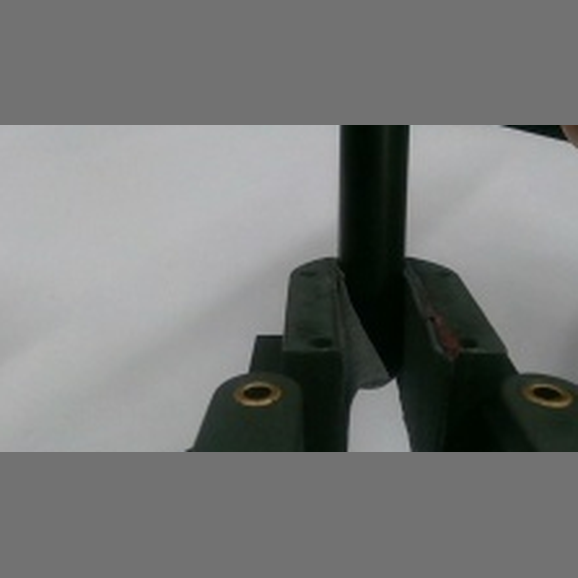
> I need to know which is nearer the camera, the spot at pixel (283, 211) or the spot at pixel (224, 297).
spot at pixel (224, 297)
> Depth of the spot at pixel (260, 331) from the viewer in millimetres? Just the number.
216
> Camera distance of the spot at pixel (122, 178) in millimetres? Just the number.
312
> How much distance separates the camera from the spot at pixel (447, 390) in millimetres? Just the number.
75
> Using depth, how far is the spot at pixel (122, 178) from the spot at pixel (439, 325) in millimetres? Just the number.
264
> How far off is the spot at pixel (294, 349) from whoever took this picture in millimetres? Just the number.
77
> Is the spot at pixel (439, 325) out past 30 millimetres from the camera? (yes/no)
Yes
